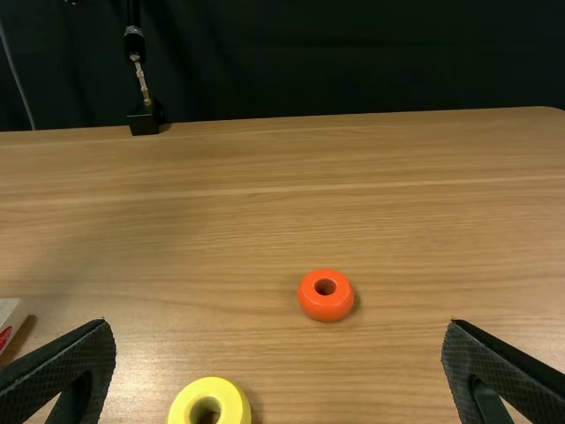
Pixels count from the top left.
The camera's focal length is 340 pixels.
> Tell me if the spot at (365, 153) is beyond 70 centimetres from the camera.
no
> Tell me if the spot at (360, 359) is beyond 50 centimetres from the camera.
no
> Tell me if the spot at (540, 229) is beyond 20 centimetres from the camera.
yes
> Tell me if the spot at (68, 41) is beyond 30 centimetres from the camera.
yes
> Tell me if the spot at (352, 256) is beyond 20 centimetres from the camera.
yes
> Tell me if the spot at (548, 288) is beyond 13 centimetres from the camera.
yes
